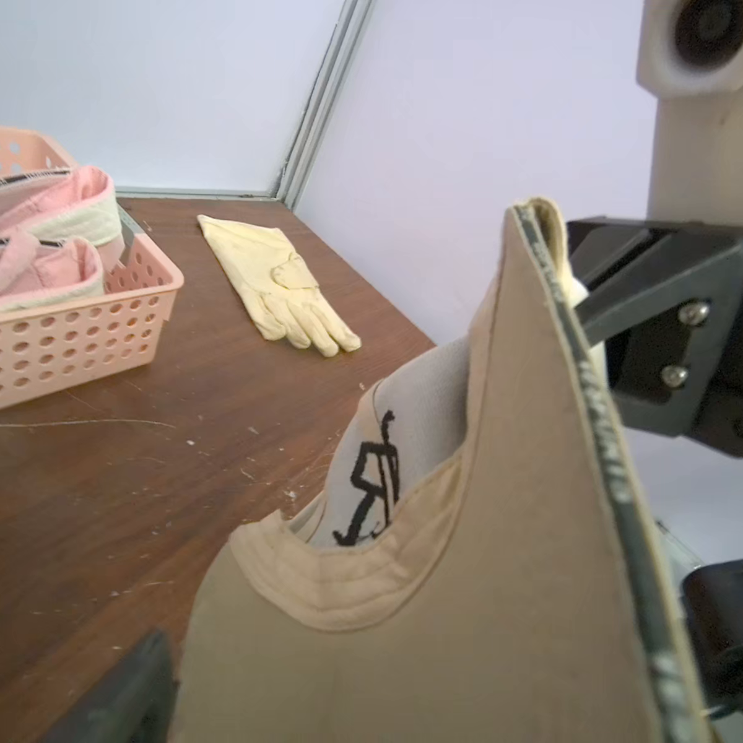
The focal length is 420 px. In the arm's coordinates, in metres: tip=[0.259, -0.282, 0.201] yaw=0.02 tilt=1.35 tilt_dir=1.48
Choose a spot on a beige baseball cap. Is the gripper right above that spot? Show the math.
Beige baseball cap: pixel (542, 664)
Spot straight below the gripper: (335, 640)
Gap right in the picture ≈ 0.003 m
Gap up in the picture ≈ -0.020 m
Picture right, in the arm's axes = (cos(yaw), sin(yaw)) = (cos(0.02), sin(0.02)) = (1.000, 0.020)
Picture up, in the arm's axes = (-sin(yaw), cos(yaw)) = (-0.020, 1.000)
Move = gap right × picture right + gap up × picture up = 0.003 × (1.000, 0.020) + (-0.020) × (-0.020, 1.000) = (0.003, -0.020) m
Target = tip + move = (0.259, -0.282) + (0.003, -0.020) = (0.262, -0.302) m
Distance to move = √(0.003² + (-0.020)²) = 0.02022 m
Lined up (within 0.02 m)? 0.02022 ≥ 0.02, so no
